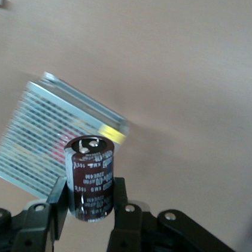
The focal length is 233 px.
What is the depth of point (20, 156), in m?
0.238
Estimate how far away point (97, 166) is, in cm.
13.5
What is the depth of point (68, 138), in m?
0.227
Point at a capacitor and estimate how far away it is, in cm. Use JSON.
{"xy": [89, 180], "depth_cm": 13.6}
